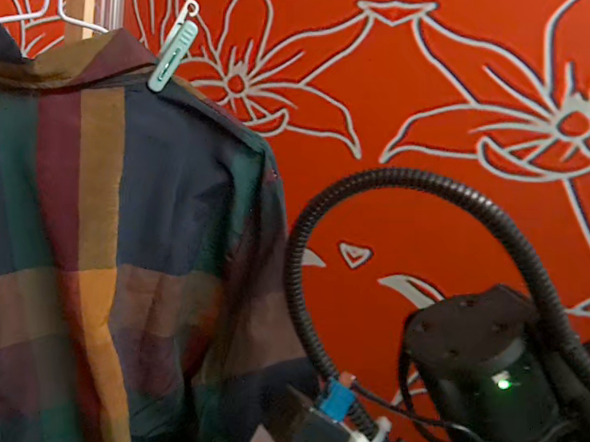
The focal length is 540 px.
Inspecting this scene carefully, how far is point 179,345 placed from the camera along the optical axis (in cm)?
50.1

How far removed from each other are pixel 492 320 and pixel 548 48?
48.9 cm

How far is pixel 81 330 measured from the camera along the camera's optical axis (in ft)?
1.24

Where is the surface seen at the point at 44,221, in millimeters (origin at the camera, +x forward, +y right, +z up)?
(380, -190, -1)

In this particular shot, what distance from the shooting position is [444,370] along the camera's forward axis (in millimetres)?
286

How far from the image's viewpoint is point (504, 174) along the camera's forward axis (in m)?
0.73

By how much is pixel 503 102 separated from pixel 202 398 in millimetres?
483

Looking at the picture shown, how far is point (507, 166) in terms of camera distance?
2.394 ft

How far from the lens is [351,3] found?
2.439ft

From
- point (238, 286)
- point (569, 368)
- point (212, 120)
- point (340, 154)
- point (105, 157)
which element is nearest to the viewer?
point (569, 368)

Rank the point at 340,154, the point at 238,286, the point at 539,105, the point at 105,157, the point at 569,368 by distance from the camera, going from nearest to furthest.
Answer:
the point at 569,368 → the point at 105,157 → the point at 238,286 → the point at 539,105 → the point at 340,154

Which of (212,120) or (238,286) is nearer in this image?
(212,120)

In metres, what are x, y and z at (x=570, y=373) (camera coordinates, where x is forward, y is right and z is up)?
(0.286, 0.113, -0.061)

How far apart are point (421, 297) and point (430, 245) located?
67 mm

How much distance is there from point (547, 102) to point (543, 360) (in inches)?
19.01

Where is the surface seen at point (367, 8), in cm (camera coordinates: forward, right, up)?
(73.9, 8.6, 26.0)

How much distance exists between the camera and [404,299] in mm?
797

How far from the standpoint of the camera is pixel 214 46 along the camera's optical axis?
0.81 meters

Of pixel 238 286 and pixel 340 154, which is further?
pixel 340 154

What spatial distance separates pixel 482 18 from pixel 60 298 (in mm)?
572

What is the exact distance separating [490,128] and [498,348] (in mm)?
492

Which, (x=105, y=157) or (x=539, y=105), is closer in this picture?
(x=105, y=157)

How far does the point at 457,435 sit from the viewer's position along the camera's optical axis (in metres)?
0.30
